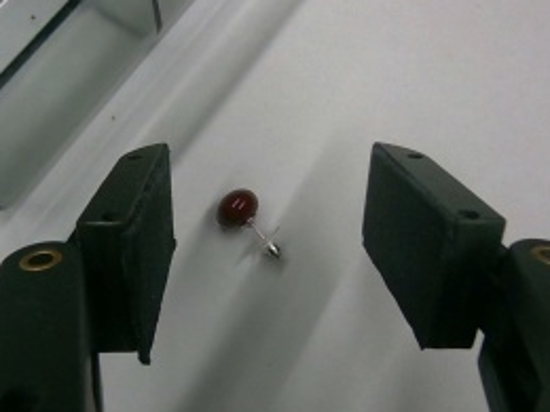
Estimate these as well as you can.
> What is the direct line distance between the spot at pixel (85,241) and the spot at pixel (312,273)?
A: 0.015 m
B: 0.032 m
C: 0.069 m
C
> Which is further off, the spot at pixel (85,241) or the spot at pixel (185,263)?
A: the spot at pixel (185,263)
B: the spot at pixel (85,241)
A
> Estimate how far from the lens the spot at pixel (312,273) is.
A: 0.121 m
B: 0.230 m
A
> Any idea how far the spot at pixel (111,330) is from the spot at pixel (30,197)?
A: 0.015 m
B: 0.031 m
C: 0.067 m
C
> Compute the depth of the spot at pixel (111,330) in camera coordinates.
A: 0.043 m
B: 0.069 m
B
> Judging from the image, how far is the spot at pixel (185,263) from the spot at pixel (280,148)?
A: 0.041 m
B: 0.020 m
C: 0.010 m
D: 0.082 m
A
